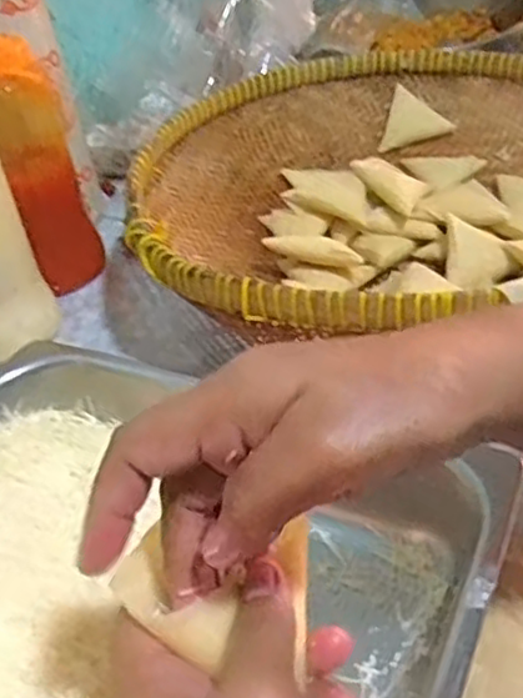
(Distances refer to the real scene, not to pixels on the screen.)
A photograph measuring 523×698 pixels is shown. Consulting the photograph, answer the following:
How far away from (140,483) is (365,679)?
0.622 ft

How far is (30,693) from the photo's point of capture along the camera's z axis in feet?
1.177

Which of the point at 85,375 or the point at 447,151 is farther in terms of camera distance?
the point at 447,151

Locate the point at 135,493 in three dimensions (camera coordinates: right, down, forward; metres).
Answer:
(-0.038, 0.044, 0.251)

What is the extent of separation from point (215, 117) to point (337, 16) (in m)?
0.315

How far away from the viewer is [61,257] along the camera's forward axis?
2.185 ft

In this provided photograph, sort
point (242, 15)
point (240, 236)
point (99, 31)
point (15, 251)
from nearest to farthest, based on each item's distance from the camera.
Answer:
1. point (15, 251)
2. point (240, 236)
3. point (242, 15)
4. point (99, 31)

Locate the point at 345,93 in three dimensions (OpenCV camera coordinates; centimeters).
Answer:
(8.4, -25.8, 77.0)

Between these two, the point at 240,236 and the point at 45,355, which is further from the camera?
the point at 240,236

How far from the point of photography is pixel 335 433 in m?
0.224

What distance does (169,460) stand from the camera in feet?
0.800

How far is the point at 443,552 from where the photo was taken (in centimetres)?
40.8

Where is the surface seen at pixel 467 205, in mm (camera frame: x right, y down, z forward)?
(167, -116, 620)

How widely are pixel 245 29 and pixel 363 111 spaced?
0.145 m

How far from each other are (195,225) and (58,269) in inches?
4.78

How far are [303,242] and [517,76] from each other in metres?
0.304

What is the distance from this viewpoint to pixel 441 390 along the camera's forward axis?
23.1 centimetres

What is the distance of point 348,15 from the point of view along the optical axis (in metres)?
0.933

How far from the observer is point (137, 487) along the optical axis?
25.0cm

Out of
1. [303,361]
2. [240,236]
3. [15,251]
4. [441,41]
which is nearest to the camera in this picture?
[303,361]

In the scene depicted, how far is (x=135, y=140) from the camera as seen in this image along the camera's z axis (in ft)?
2.638

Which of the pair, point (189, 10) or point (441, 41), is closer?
point (189, 10)

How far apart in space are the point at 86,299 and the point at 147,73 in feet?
1.002
